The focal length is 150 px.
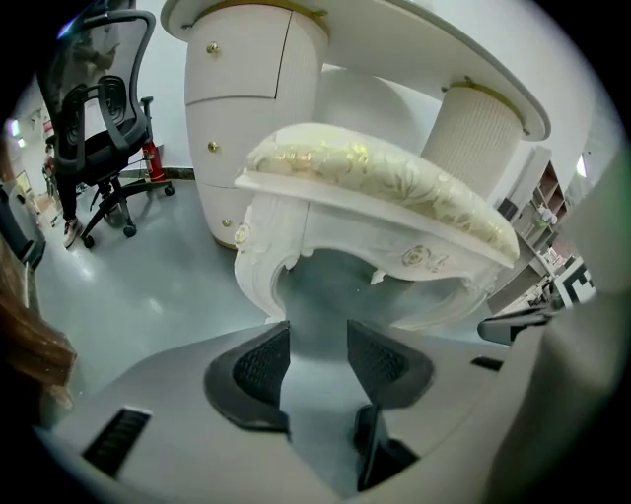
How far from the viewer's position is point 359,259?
59.5cm

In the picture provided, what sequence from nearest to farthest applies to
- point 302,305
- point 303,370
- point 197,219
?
point 303,370
point 302,305
point 197,219

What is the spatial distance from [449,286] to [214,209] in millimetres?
1078

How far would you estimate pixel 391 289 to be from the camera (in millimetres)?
544

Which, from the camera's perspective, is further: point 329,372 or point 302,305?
point 302,305

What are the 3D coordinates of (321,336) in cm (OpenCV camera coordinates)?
(1.5, 25.9, 40.9)

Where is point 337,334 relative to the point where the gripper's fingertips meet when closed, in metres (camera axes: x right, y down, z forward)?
(0.055, 0.206, 0.309)

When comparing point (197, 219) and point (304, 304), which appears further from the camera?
point (197, 219)

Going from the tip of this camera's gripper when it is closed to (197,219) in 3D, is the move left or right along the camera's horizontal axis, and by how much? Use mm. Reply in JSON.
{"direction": "left", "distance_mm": 569}

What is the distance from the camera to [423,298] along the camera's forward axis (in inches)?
21.57

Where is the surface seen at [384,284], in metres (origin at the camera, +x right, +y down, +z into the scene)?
(0.264, 0.138, 0.550)

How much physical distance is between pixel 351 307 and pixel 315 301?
0.404 feet

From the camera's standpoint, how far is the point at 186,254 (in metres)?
0.479

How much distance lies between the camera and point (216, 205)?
398mm

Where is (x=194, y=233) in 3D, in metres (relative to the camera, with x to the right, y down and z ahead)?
(-0.530, -0.071, 0.537)

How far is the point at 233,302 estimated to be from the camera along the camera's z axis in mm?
422

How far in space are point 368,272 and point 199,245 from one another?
68.7 centimetres

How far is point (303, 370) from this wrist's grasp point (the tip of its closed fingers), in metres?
0.364

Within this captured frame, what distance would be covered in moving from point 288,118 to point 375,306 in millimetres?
582

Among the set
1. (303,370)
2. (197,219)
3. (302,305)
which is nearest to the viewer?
(303,370)

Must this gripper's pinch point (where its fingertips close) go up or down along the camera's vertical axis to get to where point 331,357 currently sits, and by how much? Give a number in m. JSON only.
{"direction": "down", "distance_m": 0.259}

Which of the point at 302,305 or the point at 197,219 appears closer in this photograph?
the point at 302,305

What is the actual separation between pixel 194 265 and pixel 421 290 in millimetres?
936

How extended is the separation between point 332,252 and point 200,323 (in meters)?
0.529

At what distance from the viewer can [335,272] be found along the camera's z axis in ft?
1.789

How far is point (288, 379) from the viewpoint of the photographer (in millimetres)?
321

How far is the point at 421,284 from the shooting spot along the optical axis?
0.589m
